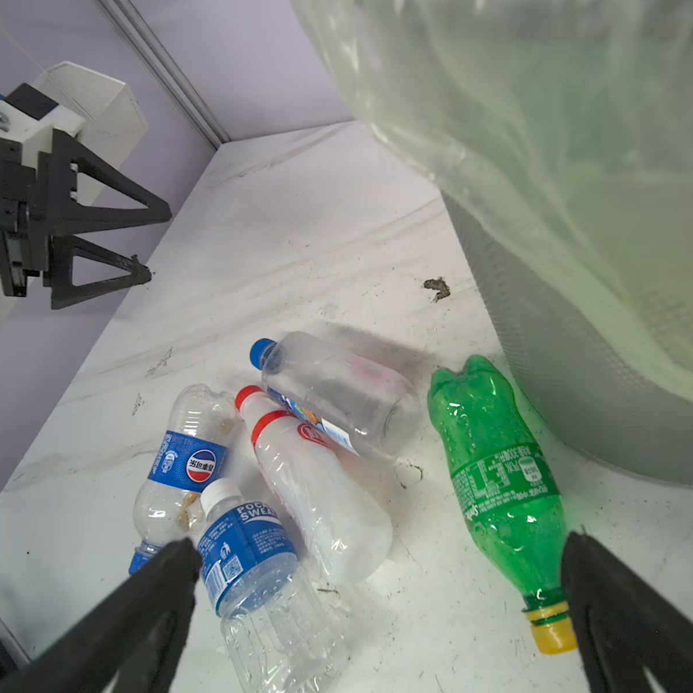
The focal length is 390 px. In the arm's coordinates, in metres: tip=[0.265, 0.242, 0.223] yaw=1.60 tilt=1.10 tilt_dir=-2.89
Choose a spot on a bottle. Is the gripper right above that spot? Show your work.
Bottle: at (510, 501)
Going straight down, the gripper lands at: (504, 597)
Offset right in the picture ≈ 0.019 m
Offset up in the picture ≈ 0.040 m
Picture right, in the arm's axes = (cos(yaw), sin(yaw)) = (cos(1.60), sin(1.60)) = (-0.029, 1.000)
Picture up, in the arm's axes = (-sin(yaw), cos(yaw)) = (-1.000, -0.029)
Move = offset right × picture right + offset up × picture up = 0.019 × (-0.029, 1.000) + 0.040 × (-1.000, -0.029) = (-0.041, 0.018) m
Goal = tip + move = (0.265, 0.242) + (-0.041, 0.018) = (0.224, 0.260) m
Length of the move = √((-0.041)² + 0.018²) = 0.045 m
Lined up (within 0.02 m)? 0.045 ≥ 0.02, so no
